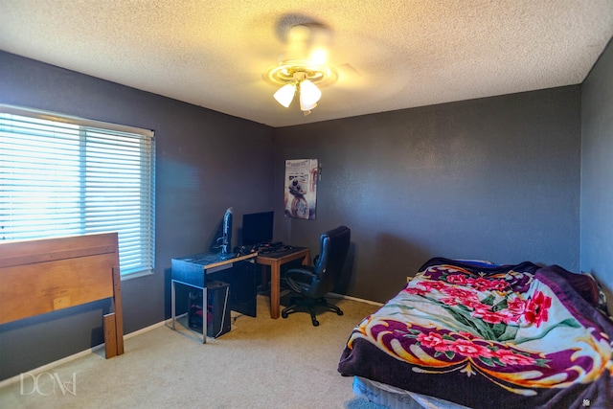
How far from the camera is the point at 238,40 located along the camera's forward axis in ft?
6.18

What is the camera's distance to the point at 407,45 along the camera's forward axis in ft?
6.34

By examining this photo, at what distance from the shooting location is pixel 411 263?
3465 millimetres

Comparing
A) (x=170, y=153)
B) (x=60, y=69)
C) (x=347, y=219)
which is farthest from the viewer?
(x=347, y=219)

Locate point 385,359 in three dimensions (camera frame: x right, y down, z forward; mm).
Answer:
(420, 825, 1593)

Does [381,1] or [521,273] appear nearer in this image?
[381,1]

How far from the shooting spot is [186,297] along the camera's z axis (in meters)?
3.31

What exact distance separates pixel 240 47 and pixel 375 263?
9.14 ft

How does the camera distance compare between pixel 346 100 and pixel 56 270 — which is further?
pixel 346 100

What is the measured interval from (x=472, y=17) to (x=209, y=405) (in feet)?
9.13

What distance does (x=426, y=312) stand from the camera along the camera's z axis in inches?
80.2

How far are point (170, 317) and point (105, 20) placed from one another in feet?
8.85

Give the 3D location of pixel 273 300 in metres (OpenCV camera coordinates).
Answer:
(-0.36, 1.04, 3.26)

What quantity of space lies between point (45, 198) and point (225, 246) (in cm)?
154

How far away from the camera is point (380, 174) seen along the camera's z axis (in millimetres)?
3643

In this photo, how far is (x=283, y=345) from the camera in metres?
2.71

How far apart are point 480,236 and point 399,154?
48.1 inches

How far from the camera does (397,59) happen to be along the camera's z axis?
2.14m

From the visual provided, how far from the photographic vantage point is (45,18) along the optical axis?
1681 mm

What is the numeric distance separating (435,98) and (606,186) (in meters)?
1.61

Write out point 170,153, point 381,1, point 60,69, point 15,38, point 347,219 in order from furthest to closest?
point 347,219 → point 170,153 → point 60,69 → point 15,38 → point 381,1

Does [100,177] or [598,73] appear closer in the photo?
[598,73]

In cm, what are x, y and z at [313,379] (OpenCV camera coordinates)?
(5, 129, 221)
